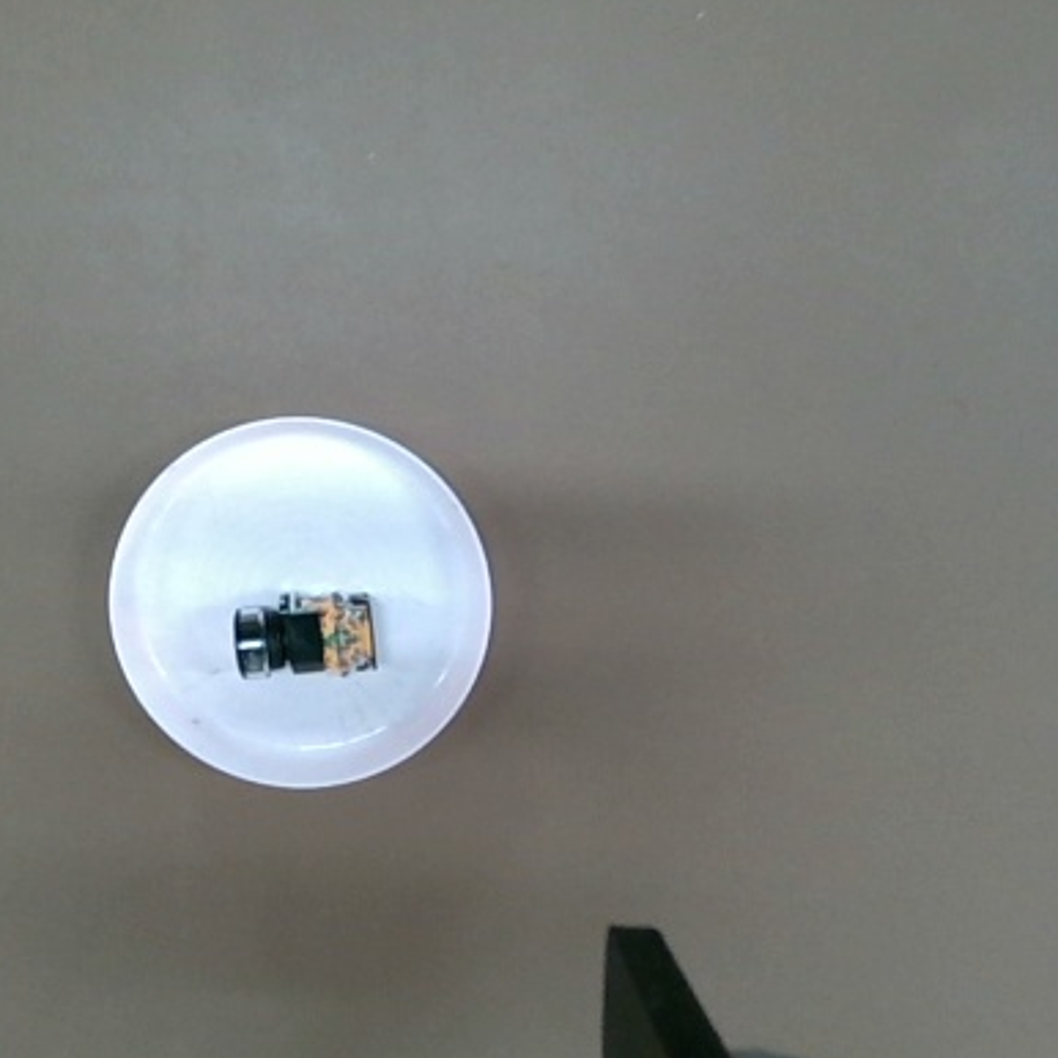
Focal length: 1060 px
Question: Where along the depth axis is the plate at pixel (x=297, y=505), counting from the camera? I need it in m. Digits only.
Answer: 0.521

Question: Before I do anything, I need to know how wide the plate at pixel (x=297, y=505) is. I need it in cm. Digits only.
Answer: 18.5

